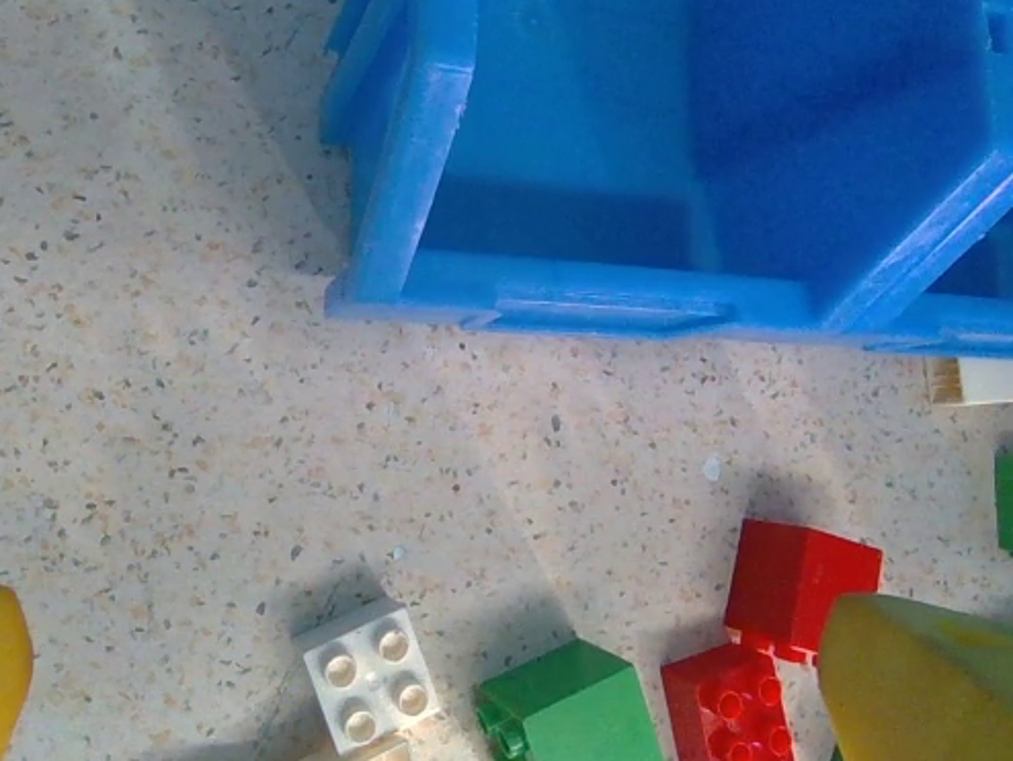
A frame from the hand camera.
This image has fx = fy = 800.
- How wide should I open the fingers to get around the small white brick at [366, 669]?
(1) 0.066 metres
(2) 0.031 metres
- (2)
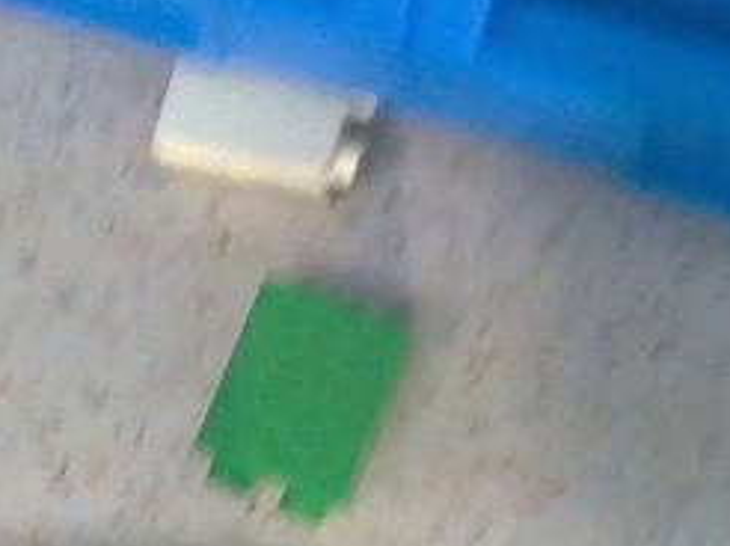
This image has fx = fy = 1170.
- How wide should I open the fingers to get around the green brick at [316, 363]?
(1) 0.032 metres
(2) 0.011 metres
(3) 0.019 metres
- (1)
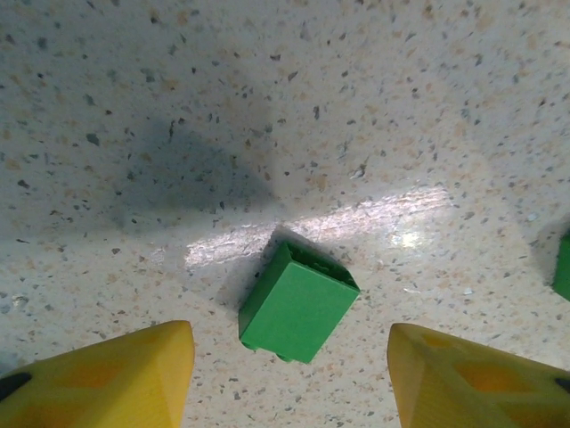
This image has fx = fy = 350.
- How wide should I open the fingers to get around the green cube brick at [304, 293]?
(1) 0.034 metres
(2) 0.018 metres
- (1)
